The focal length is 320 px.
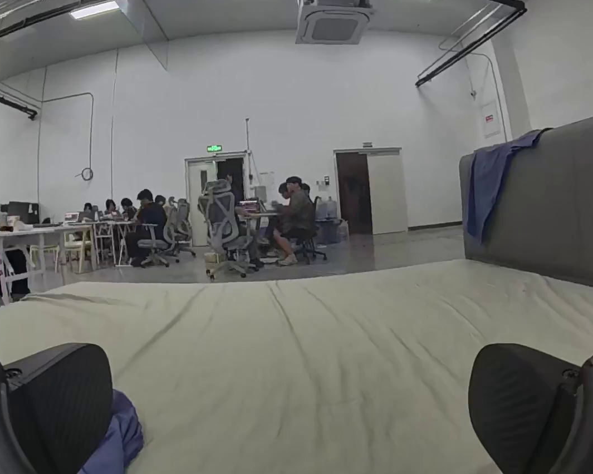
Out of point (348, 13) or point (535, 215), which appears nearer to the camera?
point (535, 215)

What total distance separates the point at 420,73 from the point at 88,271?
8728 mm

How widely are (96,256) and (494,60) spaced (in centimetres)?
966.9

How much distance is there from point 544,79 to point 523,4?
9.838 ft

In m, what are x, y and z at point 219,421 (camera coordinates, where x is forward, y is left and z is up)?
(0.437, 0.115, -0.292)

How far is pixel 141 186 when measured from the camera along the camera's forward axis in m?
6.97

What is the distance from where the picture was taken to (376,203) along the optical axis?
24.587 ft

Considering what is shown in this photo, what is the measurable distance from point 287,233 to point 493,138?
621.1 cm

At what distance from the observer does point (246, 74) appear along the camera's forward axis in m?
6.95

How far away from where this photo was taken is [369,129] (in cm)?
731.0

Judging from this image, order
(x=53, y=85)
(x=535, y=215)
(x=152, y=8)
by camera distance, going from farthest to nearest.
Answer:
(x=53, y=85) → (x=152, y=8) → (x=535, y=215)

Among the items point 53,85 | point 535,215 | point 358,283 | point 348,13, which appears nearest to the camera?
point 535,215

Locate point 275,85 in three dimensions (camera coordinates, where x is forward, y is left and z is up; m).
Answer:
(7.034, 0.503, 3.633)

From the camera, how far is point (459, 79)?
736.1 centimetres

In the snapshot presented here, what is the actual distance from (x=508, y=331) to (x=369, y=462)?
19.08 inches

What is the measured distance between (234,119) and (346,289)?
6.75 metres

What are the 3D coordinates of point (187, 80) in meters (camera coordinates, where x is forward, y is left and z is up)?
(6.842, 2.710, 3.811)

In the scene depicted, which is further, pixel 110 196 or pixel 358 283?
pixel 110 196

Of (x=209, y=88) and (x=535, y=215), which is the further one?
(x=209, y=88)

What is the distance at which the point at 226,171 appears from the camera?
280.58 inches

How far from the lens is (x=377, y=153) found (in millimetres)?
7395

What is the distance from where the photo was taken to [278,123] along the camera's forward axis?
712.3cm

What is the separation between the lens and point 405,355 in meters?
0.62
